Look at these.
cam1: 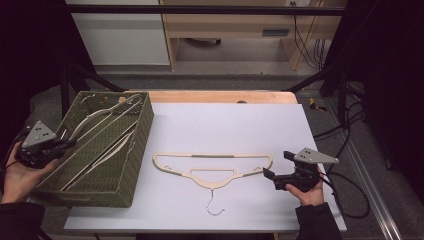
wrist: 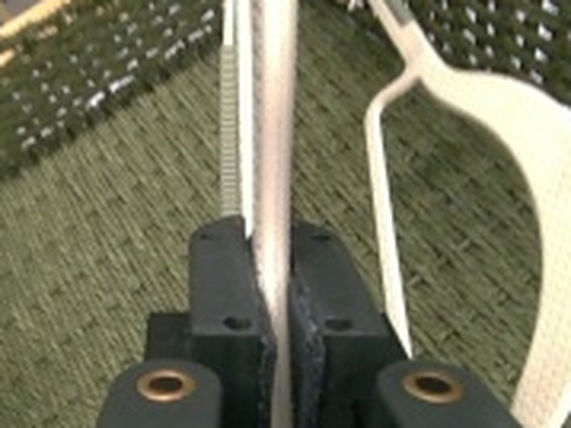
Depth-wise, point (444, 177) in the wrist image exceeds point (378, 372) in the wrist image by 22 centimeters.
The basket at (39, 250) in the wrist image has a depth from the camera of 32 centimeters.
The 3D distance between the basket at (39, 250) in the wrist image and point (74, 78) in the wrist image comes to 9 centimeters.
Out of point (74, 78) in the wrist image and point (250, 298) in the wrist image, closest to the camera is point (250, 298) in the wrist image.
